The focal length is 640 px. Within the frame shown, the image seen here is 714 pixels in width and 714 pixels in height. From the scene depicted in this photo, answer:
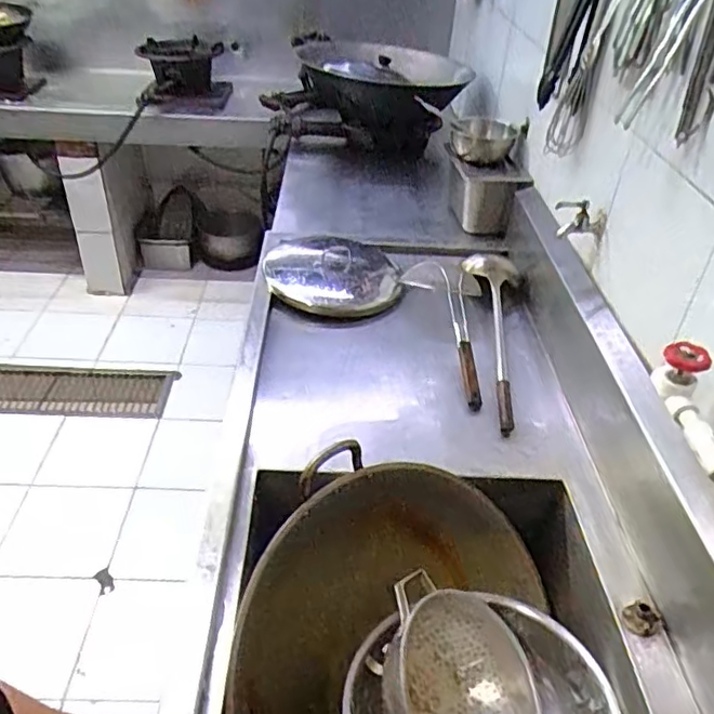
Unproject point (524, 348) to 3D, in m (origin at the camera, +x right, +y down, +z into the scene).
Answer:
(0.323, -0.016, 1.232)

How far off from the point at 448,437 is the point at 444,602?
26.3 centimetres

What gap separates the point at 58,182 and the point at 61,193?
5.8cm

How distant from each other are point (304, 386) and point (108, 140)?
196.6 cm

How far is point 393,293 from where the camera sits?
4.537 ft

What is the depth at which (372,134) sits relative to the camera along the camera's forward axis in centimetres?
214.9

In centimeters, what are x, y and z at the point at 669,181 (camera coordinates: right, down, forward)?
(43.9, -24.7, 89.6)

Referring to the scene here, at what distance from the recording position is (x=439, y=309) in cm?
126.9

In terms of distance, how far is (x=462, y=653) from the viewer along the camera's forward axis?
0.87 metres

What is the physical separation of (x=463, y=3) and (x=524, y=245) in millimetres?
1413

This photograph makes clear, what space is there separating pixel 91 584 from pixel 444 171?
144.2 centimetres

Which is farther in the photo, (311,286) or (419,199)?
(419,199)

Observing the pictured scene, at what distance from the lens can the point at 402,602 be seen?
2.625 feet

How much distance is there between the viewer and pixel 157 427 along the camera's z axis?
2.22 m

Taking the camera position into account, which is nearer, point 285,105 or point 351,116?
point 351,116

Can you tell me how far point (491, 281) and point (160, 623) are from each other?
1174mm

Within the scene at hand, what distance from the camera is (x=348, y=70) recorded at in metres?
2.22

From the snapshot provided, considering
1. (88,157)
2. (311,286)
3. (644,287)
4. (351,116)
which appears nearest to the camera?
(644,287)

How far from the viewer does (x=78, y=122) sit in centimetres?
251.0

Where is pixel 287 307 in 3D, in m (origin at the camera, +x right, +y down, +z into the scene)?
(-0.146, -0.103, 1.328)

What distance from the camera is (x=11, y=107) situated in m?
2.37

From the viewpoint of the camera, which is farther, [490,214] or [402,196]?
[402,196]

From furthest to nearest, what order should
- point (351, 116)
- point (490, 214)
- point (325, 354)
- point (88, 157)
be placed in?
1. point (88, 157)
2. point (351, 116)
3. point (490, 214)
4. point (325, 354)
